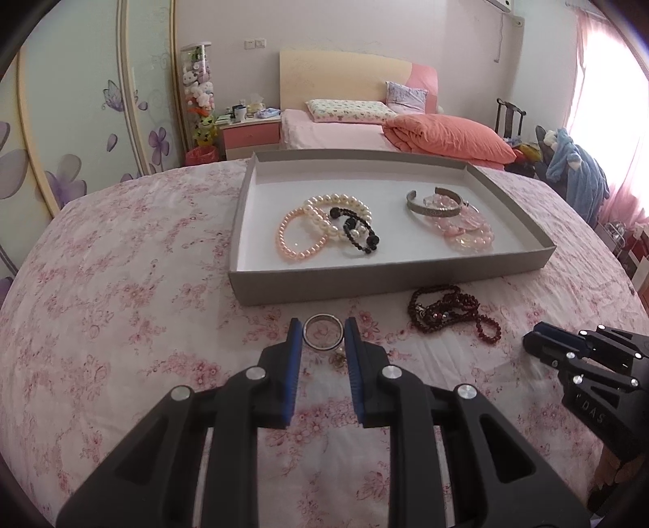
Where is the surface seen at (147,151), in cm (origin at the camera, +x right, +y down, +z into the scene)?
(-110.6, -71.1, 115.8)

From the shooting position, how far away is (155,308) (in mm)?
159

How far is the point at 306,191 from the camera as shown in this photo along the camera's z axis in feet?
0.91

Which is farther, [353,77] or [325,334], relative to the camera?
[353,77]

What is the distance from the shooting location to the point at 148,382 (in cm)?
11.9

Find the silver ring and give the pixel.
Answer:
(323, 335)

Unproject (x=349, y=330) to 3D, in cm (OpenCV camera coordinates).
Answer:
(1.1, 2.9, 10.6)

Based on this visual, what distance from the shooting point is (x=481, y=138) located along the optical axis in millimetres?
1038

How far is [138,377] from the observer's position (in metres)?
0.12

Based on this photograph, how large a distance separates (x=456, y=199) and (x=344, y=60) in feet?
6.88

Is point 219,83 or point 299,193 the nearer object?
point 299,193

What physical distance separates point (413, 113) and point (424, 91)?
0.39 meters

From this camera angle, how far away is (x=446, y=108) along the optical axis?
6.730 feet

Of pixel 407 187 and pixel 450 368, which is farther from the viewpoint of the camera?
pixel 407 187

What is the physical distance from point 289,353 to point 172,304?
130 mm

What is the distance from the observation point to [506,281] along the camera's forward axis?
7.71 inches

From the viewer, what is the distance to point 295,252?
199 mm

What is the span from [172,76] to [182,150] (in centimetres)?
69.7
